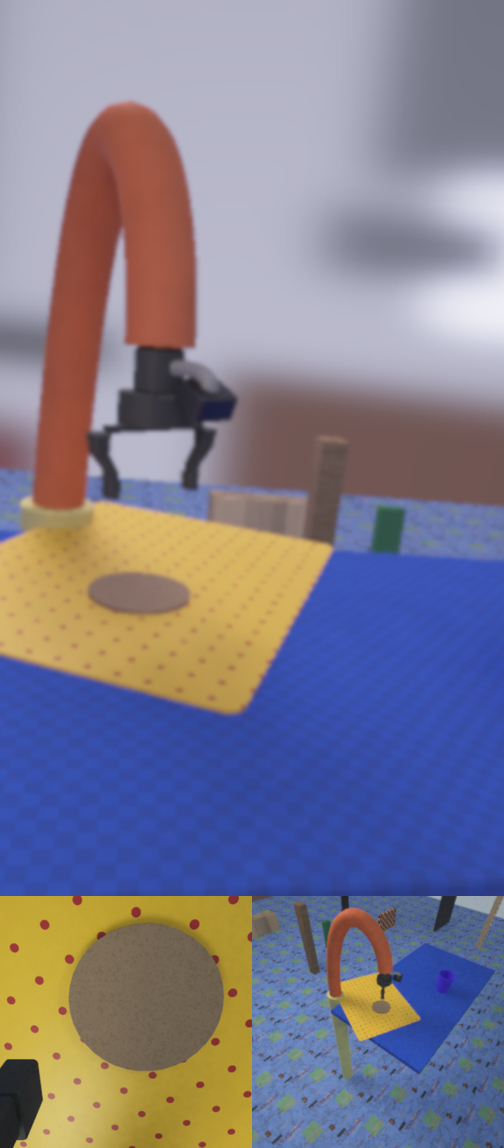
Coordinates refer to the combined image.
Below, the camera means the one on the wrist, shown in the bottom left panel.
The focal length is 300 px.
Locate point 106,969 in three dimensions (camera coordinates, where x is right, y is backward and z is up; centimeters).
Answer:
(-1.2, -18.1, 3.2)

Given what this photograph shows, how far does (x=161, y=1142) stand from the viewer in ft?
0.766

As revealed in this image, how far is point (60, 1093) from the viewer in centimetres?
22.0

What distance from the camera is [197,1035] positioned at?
19.5 cm

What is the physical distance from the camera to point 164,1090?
21.6 centimetres

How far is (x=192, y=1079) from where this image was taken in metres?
0.211

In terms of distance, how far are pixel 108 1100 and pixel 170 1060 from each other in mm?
56

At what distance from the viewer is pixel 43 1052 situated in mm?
208

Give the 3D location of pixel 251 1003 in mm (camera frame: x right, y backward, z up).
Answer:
(79, -190, 12)

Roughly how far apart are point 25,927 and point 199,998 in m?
0.114

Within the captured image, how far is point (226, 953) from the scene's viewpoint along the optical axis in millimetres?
179

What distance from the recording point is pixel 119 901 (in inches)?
6.70

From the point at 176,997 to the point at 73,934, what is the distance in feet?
0.241

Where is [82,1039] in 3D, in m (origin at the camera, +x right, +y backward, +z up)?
(-0.029, -0.198, -0.012)

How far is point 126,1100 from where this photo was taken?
0.721 feet
